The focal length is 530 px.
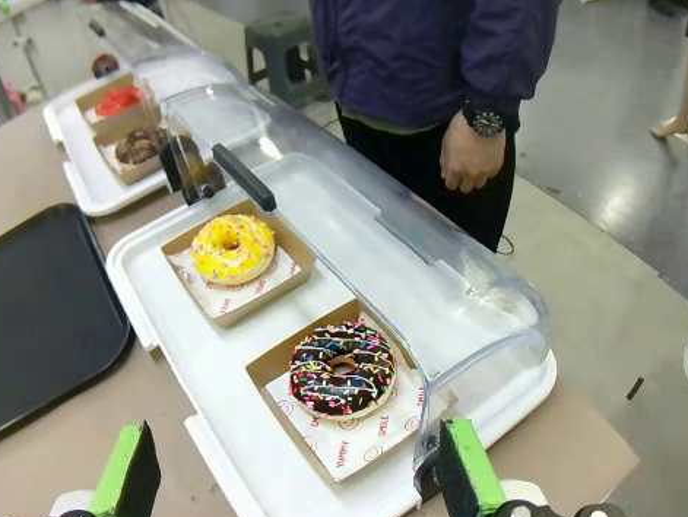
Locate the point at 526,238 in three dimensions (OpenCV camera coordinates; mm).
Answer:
(614, -67, 1711)

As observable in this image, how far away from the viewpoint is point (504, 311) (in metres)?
0.340

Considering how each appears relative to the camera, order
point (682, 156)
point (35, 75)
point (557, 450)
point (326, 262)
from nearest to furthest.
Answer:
point (326, 262) < point (557, 450) < point (682, 156) < point (35, 75)

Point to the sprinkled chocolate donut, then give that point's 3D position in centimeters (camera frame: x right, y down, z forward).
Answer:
[345,371], at (0.1, 9.7, 44.6)

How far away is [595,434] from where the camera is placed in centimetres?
42.1

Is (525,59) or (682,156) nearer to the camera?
(525,59)

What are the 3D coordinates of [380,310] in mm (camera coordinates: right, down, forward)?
(23, 32, 327)

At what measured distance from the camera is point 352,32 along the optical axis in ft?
2.313

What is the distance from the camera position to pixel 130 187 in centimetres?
73.0

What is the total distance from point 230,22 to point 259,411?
303.7cm

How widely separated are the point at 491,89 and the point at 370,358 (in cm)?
36.9

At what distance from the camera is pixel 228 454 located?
1.382 ft

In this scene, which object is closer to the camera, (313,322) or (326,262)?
(326,262)

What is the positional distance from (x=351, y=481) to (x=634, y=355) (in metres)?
1.262

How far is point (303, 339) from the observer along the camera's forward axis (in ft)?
1.611

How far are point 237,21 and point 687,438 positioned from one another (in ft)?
10.719

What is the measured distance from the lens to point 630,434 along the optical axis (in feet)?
3.924

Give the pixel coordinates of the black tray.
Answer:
[21, 319]

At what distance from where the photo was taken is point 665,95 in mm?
2279
